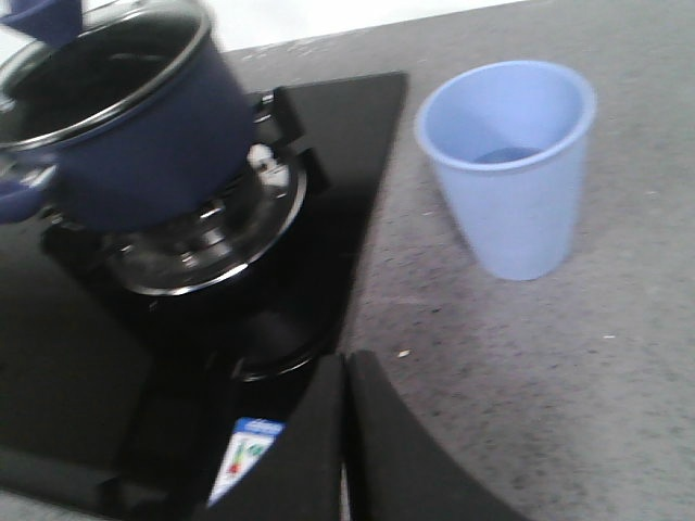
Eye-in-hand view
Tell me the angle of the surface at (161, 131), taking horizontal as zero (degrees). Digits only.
89
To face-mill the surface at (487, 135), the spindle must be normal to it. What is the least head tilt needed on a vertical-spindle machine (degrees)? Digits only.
75
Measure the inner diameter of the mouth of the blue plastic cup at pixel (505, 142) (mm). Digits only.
81
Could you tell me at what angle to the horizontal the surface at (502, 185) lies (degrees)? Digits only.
84
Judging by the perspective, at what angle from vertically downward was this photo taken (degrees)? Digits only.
42
